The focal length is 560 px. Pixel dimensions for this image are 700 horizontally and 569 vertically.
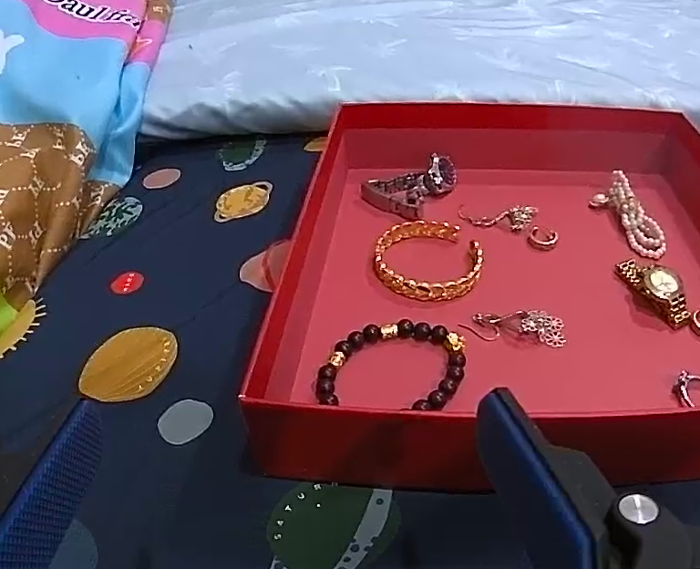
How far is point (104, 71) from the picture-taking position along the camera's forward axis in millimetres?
391

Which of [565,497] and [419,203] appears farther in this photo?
[419,203]

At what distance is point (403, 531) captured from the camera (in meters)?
0.19

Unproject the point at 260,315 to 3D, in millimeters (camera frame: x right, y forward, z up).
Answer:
(-45, 278, -16)

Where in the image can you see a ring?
(695,387)

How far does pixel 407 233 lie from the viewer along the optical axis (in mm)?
316

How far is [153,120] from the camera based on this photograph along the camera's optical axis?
411 mm

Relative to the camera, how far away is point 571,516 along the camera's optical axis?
0.243ft

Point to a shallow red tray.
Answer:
(468, 459)

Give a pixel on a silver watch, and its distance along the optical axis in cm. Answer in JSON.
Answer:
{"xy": [413, 181], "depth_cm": 34.8}

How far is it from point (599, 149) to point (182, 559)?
0.34m

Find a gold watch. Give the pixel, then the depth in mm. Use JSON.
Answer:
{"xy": [659, 290], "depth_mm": 249}

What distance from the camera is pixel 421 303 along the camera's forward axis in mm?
277

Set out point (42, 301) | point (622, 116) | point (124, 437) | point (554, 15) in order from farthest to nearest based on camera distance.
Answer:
point (554, 15) → point (622, 116) → point (42, 301) → point (124, 437)

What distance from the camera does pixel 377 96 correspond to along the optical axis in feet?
1.28

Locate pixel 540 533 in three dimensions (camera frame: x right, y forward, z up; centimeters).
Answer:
(3.2, 8.2, -4.1)

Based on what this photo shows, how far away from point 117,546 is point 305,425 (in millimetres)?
91

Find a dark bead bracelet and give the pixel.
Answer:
(395, 367)

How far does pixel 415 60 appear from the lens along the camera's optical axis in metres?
0.43

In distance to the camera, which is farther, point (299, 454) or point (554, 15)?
point (554, 15)

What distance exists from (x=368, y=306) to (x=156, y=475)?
5.07 inches

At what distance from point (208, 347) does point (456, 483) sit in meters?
0.13

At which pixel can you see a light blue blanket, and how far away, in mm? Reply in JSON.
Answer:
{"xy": [513, 35], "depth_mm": 483}
